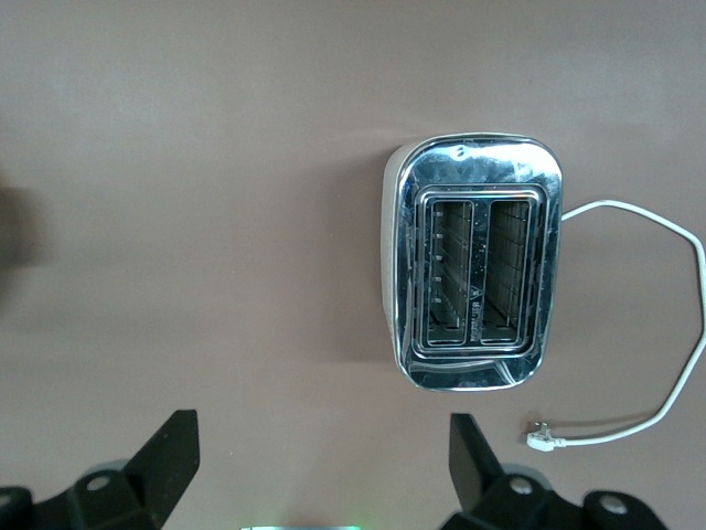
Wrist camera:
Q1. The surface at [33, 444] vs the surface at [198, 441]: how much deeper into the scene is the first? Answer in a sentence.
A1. The surface at [33, 444] is 46.0 cm farther back.

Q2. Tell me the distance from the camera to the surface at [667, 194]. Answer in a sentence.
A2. I'd estimate 56.1 cm.

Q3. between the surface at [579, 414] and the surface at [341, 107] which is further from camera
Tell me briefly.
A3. the surface at [579, 414]

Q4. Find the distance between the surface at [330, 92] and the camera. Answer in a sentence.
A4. It's about 52.2 cm away.

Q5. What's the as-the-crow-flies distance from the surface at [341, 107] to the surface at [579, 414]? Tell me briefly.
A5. Somewhere around 56.4 cm.

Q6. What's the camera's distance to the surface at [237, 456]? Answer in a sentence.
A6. That's 64.9 cm.

